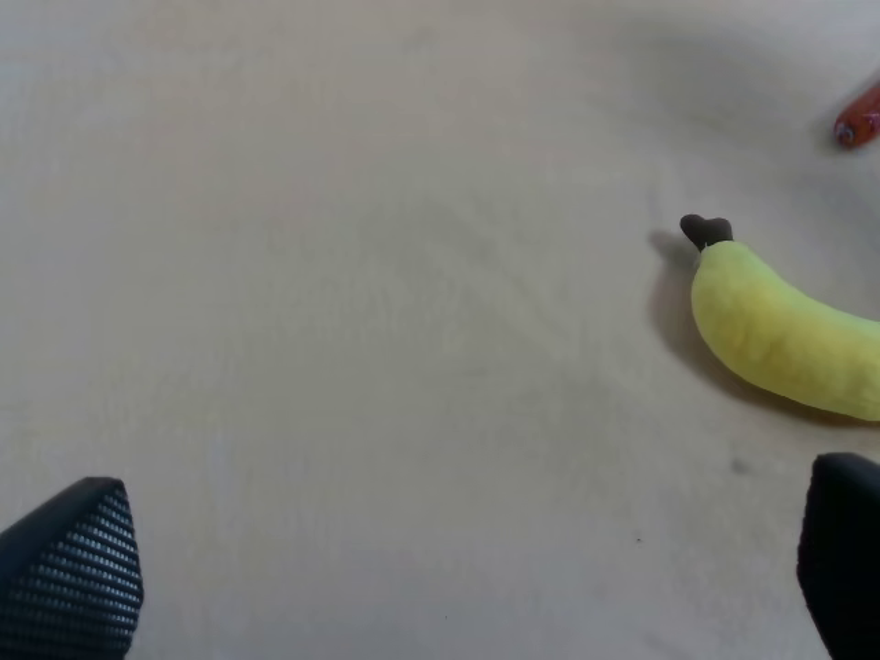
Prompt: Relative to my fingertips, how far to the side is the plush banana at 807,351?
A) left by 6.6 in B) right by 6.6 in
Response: B) right by 6.6 in

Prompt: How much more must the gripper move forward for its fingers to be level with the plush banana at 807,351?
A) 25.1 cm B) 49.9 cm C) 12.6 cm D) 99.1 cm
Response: A) 25.1 cm

